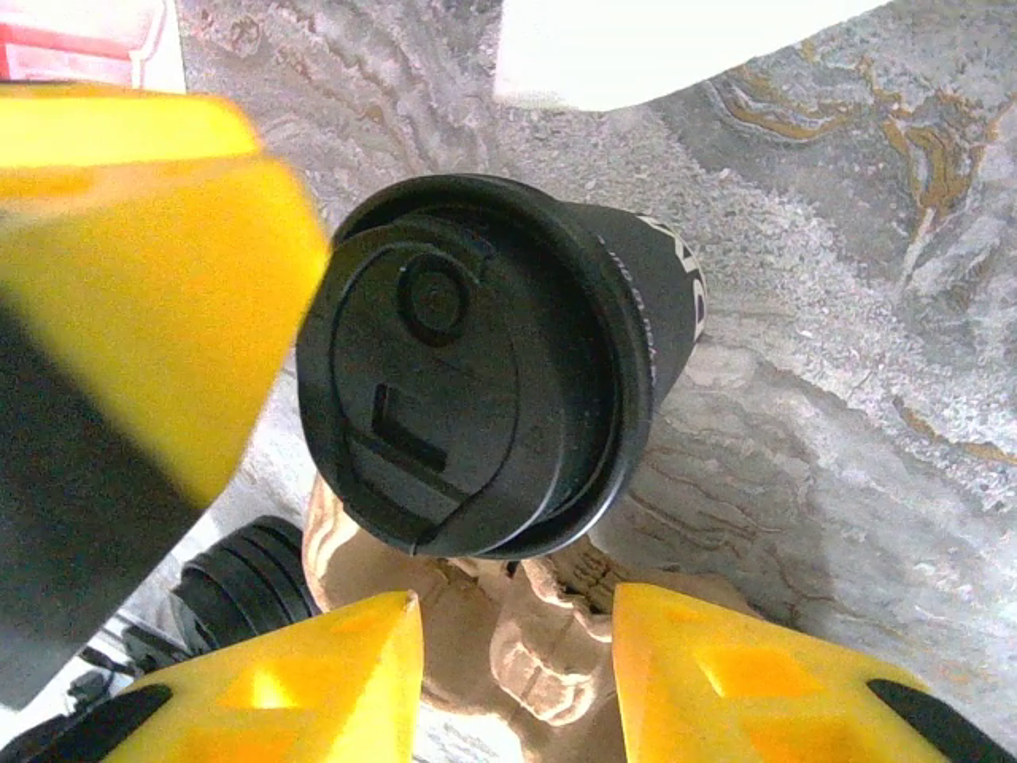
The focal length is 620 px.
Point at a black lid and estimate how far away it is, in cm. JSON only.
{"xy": [471, 348], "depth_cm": 11.9}
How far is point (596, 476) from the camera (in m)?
0.13
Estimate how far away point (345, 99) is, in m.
0.27
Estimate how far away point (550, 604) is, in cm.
20.4
